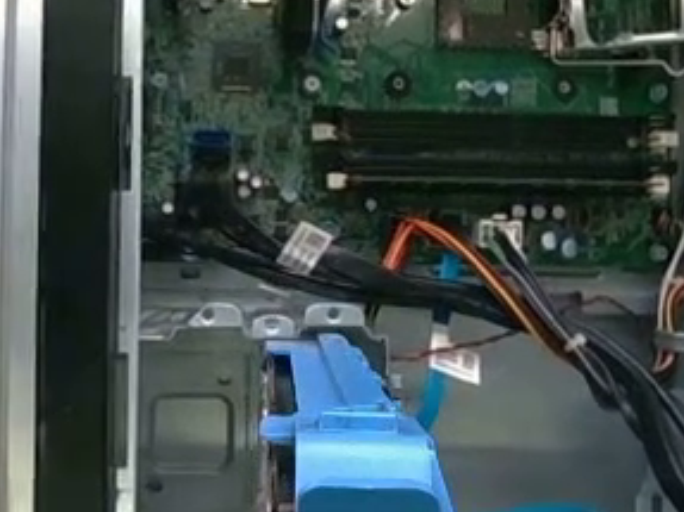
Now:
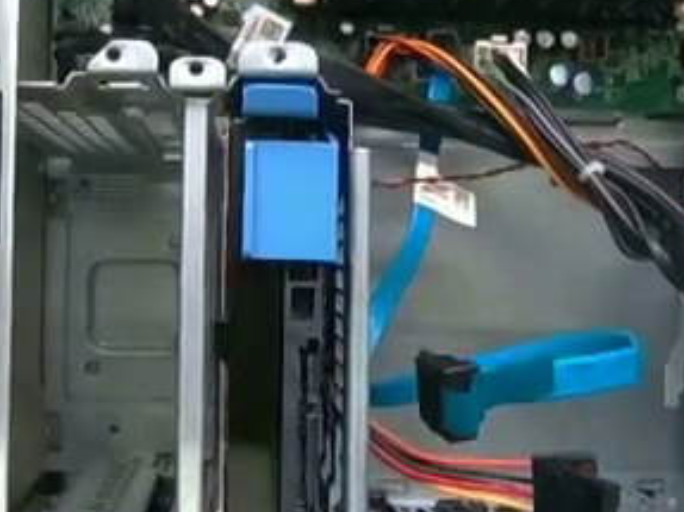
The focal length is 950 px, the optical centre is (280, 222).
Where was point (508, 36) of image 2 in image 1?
[507, 214]
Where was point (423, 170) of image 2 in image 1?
[436, 340]
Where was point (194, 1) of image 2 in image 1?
[242, 182]
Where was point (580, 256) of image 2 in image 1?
[567, 385]
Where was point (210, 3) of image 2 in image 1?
[256, 184]
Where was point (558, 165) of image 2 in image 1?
[548, 337]
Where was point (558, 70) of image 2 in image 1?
[549, 237]
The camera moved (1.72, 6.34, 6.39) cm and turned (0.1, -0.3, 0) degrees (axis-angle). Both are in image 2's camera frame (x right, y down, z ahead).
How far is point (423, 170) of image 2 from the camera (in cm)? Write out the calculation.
In image 1: (436, 340)
Lens distortion: small
With the camera's turn undone = (436, 340) rotated by (-0.1, 0.3, 0) degrees = (441, 342)
Parallax in y = 342 − 170 = 172 px
Pixels from centre = 342 − 222 = 120 px
Depth = (focal length × move down − pixels from centre × move ahead) / parallax = (950 × 6.34 − 120 × 6.39) / 172 = (6023 − 766.8) / 172 = 5256.2 / 172 = 30.6 cm
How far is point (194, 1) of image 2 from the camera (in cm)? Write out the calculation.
In image 1: (242, 182)
Lens distortion: small
With the camera's turn undone = (242, 182) rotated by (-0.1, 0.3, 0) degrees = (247, 184)
Parallax in y = 184 − 1 = 183 px
Pixels from centre = 184 − 222 = -38 px
Depth = (focal length × move down − pixels from centre × move ahead) / parallax = (950 × 6.34 − (-38) × 6.39) / 183 = (6023 − (-242.82)) / 183 = 6265.82 / 183 = 34.2 cm
